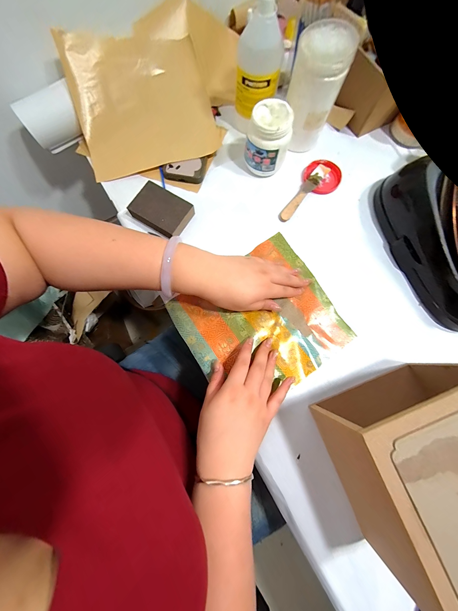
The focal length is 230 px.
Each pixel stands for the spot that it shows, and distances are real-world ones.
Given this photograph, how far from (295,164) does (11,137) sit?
0.552 m

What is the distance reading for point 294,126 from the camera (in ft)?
1.371

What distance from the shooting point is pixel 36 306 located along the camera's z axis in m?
0.726

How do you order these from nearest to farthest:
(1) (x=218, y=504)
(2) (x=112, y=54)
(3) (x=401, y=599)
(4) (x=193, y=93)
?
(1) (x=218, y=504) < (3) (x=401, y=599) < (2) (x=112, y=54) < (4) (x=193, y=93)

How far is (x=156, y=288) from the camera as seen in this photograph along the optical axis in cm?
31.3

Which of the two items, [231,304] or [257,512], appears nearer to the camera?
[231,304]

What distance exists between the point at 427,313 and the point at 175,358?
497 millimetres

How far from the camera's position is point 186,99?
1.420 ft

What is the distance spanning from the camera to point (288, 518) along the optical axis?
320 mm

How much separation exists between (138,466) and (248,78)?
0.563 m

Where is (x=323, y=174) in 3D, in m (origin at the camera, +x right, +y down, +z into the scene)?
(0.180, -0.249, 0.430)

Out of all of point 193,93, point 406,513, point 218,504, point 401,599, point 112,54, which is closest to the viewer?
point 406,513

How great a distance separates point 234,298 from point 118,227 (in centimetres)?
18.0

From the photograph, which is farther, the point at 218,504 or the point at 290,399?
the point at 290,399

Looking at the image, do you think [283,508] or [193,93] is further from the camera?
[193,93]

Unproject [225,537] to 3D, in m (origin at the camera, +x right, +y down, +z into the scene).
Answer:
(-0.003, 0.231, 0.226)

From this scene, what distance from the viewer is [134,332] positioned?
1.043m

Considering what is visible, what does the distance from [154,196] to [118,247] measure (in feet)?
0.574

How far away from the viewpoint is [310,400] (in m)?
0.351

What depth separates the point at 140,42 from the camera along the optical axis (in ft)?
1.305

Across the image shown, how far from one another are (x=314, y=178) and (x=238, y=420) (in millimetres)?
438

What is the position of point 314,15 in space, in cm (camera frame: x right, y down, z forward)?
(13.3, -45.1, 35.3)

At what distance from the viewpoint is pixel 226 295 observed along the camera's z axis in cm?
31.3
